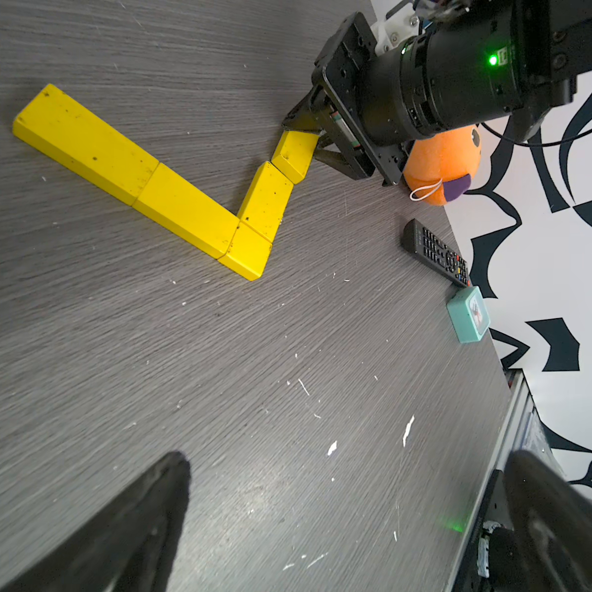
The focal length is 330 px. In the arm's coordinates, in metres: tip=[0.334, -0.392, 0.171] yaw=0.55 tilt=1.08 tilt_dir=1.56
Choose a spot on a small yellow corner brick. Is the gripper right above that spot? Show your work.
Small yellow corner brick: at (247, 251)
Where the gripper would land: (160, 447)
Error right in the picture ≈ 0.029 m
Error up in the picture ≈ 0.123 m
Picture right, in the arm's axes = (cos(yaw), sin(yaw)) = (cos(0.55), sin(0.55)) = (0.853, 0.523)
Picture up, in the arm's axes = (-sin(yaw), cos(yaw)) = (-0.523, 0.853)
Move = error right · picture right + error up · picture up = 0.029 · (0.853, 0.523) + 0.123 · (-0.523, 0.853) = (-0.040, 0.120) m
New position = tip + move = (0.334, -0.392) + (-0.040, 0.120) = (0.294, -0.272) m
Distance to move = √((-0.040)² + 0.120²) = 0.126 m
Lined up (within 0.02 m)? 0.126 ≥ 0.02, so no
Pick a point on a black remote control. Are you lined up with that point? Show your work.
Black remote control: at (434, 251)
Where the gripper would land: (160, 447)
Error right in the picture ≈ 0.295 m
Error up in the picture ≈ 0.213 m
Picture right, in the arm's axes = (cos(yaw), sin(yaw)) = (cos(0.55), sin(0.55)) = (0.853, 0.523)
Picture up, in the arm's axes = (-sin(yaw), cos(yaw)) = (-0.523, 0.853)
Move = error right · picture right + error up · picture up = 0.295 · (0.853, 0.523) + 0.213 · (-0.523, 0.853) = (0.140, 0.336) m
New position = tip + move = (0.334, -0.392) + (0.140, 0.336) = (0.474, -0.056) m
Distance to move = √(0.140² + 0.336²) = 0.364 m
Lined up (within 0.02 m)? 0.364 ≥ 0.02, so no
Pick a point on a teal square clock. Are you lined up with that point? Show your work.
Teal square clock: at (468, 314)
Where the gripper would land: (160, 447)
Error right in the picture ≈ 0.364 m
Error up in the picture ≈ 0.145 m
Picture right, in the arm's axes = (cos(yaw), sin(yaw)) = (cos(0.55), sin(0.55)) = (0.853, 0.523)
Picture up, in the arm's axes = (-sin(yaw), cos(yaw)) = (-0.523, 0.853)
Move = error right · picture right + error up · picture up = 0.364 · (0.853, 0.523) + 0.145 · (-0.523, 0.853) = (0.235, 0.314) m
New position = tip + move = (0.334, -0.392) + (0.235, 0.314) = (0.569, -0.078) m
Distance to move = √(0.235² + 0.314²) = 0.392 m
Lined up (within 0.02 m)? 0.392 ≥ 0.02, so no
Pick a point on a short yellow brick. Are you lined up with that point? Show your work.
Short yellow brick: at (266, 201)
Where the gripper would land: (160, 447)
Error right in the picture ≈ 0.041 m
Error up in the picture ≈ 0.168 m
Picture right, in the arm's axes = (cos(yaw), sin(yaw)) = (cos(0.55), sin(0.55)) = (0.853, 0.523)
Picture up, in the arm's axes = (-sin(yaw), cos(yaw)) = (-0.523, 0.853)
Move = error right · picture right + error up · picture up = 0.041 · (0.853, 0.523) + 0.168 · (-0.523, 0.853) = (-0.053, 0.165) m
New position = tip + move = (0.334, -0.392) + (-0.053, 0.165) = (0.281, -0.227) m
Distance to move = √((-0.053)² + 0.165²) = 0.173 m
Lined up (within 0.02 m)? 0.173 ≥ 0.02, so no
